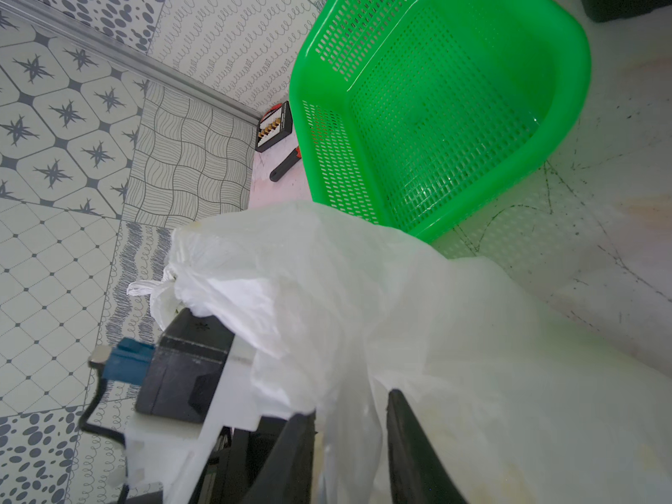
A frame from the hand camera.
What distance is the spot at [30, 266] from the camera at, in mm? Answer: 537 millimetres from the camera.
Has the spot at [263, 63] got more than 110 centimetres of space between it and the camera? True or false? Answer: False.
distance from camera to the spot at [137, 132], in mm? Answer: 646 millimetres, roughly.
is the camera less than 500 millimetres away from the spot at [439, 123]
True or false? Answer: True.
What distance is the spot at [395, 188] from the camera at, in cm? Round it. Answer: I'd say 38 centimetres.
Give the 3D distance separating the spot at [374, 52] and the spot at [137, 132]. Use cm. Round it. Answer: My estimate is 55 centimetres.
